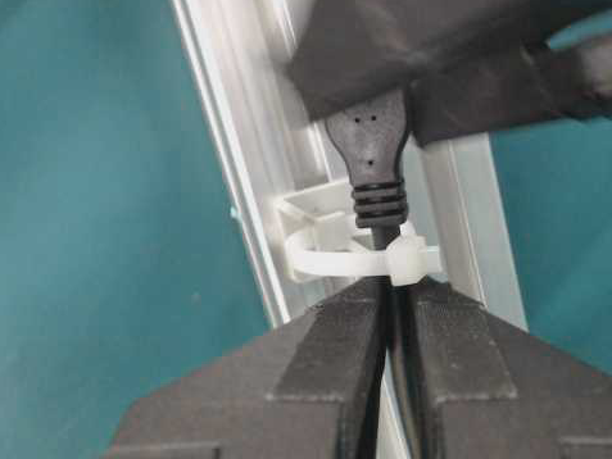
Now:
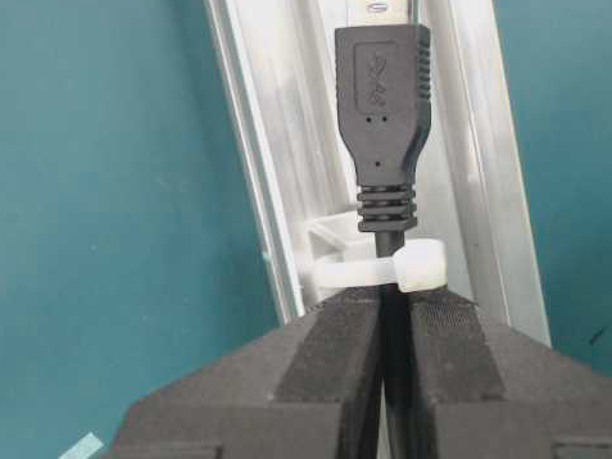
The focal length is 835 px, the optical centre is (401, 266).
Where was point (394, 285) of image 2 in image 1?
moved
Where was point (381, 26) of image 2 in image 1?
out of view
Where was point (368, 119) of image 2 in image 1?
moved
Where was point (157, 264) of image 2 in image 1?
out of view
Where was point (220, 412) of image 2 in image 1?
on the gripper
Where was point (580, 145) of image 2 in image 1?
out of view
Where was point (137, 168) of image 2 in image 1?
out of view
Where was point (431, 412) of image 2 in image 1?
on the gripper
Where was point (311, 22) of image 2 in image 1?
out of view
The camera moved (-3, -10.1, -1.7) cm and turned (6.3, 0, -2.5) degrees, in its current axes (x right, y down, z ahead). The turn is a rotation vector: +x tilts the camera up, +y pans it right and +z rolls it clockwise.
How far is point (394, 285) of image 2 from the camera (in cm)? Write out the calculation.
Same point in image 1: it moved, so can't triangulate
Estimated depth ≈ 13.6 cm
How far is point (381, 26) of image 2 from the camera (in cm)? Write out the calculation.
Same point in image 1: out of view, so can't triangulate
Estimated depth ≈ 12.1 cm
